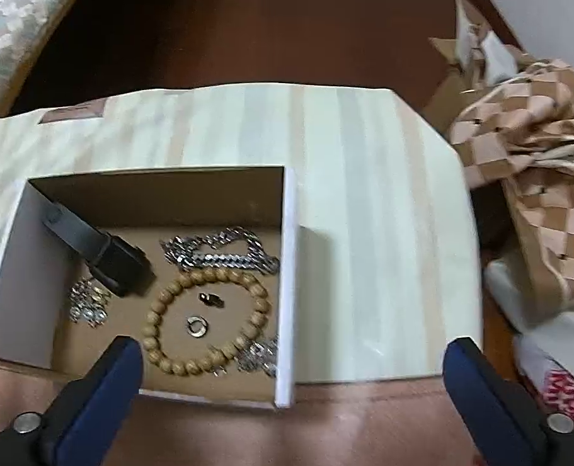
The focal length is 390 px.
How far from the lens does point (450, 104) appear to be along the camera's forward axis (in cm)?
63.2

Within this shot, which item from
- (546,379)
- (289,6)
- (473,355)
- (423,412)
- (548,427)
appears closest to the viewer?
(548,427)

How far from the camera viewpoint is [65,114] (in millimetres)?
320

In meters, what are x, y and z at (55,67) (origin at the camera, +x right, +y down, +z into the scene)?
(-0.761, -0.542, 1.029)

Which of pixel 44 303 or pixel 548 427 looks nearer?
pixel 548 427

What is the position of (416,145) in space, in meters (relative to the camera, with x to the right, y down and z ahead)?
(0.094, -0.064, 0.266)

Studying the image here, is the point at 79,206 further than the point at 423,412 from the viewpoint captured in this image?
Yes

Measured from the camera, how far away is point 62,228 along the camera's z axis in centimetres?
21.3

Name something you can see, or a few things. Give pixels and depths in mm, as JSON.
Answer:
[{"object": "black case", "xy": [113, 262], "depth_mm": 222}]

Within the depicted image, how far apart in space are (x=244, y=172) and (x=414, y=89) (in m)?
0.831

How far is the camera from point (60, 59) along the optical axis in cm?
104.4

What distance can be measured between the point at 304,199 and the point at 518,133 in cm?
39.7

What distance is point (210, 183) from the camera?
21.4cm

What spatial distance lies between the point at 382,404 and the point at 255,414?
7.6 centimetres

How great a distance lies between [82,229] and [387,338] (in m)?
0.197

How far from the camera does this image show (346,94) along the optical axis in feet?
0.988

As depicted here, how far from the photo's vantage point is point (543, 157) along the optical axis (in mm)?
496

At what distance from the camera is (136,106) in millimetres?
315
